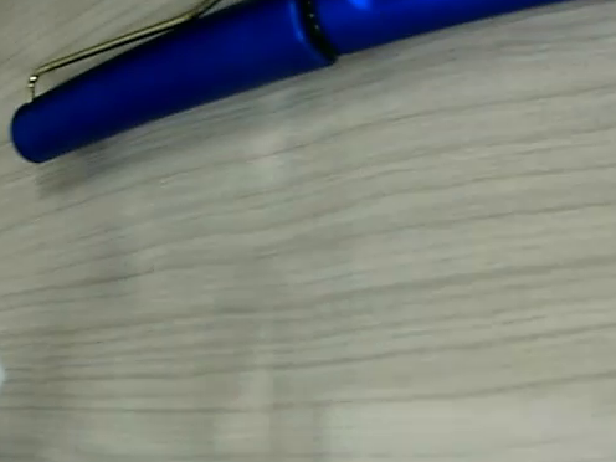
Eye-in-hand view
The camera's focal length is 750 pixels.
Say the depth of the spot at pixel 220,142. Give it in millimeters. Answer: 114 mm
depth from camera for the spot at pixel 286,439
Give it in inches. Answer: 4.0 in
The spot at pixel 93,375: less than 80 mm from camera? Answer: Nope
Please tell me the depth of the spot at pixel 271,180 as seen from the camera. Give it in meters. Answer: 0.108 m
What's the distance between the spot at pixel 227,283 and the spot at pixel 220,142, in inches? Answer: 0.9 in
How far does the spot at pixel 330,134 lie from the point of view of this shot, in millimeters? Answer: 104 mm
